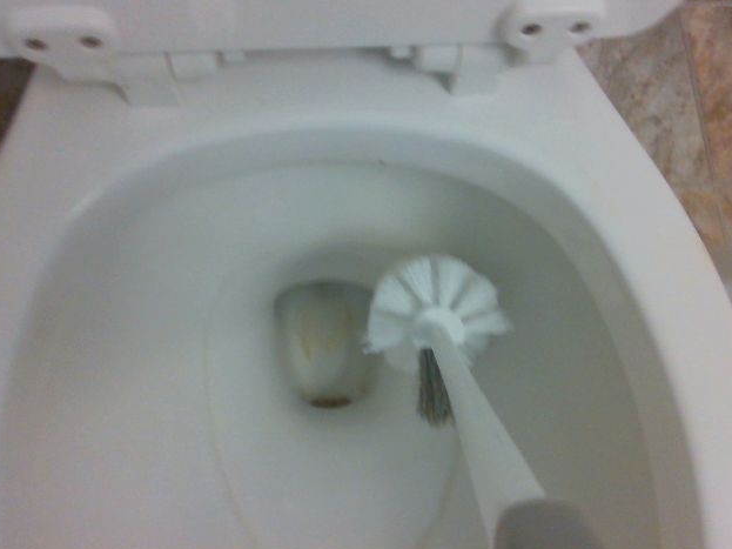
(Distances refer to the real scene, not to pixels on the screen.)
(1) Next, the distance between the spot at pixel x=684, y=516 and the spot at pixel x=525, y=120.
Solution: approx 18.0 cm
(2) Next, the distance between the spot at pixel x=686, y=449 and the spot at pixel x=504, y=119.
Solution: approx 15.9 cm
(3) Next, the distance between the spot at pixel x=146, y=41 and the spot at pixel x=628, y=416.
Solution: approx 25.9 cm
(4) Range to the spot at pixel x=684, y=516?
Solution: It's roughly 29.7 cm from the lens.
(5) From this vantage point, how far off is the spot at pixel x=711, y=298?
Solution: Looks like 31.1 cm.
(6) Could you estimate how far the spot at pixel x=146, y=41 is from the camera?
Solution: The camera is 26.2 cm from the spot at pixel x=146, y=41.
